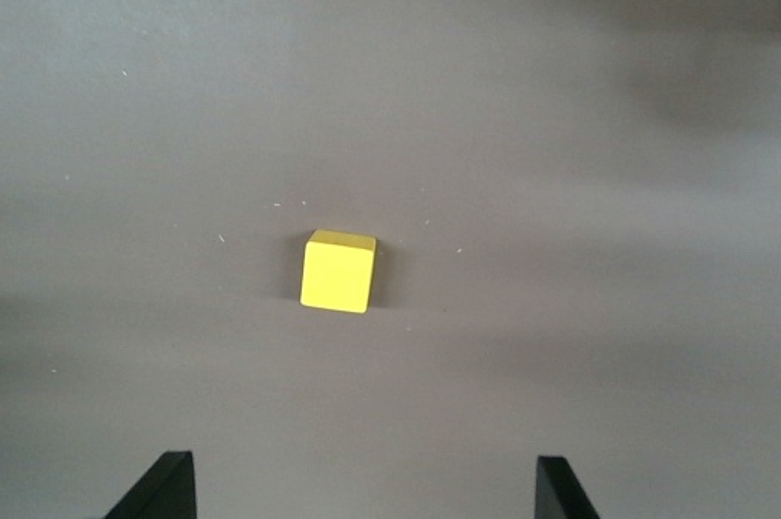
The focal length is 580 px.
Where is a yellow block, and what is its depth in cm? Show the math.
Pixel: (337, 275)
Edge pixels: (332, 309), (342, 232)
Span in pixels = √((342 - 332)² + (309 - 232)²) = 78 px
True span ≈ 6.1 cm
Depth = focal length × true span / span in pixels = 580 × 6.1 / 78 = 45.4 cm
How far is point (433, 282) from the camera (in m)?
0.479
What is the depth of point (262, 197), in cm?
46.1
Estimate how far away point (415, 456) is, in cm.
52.1
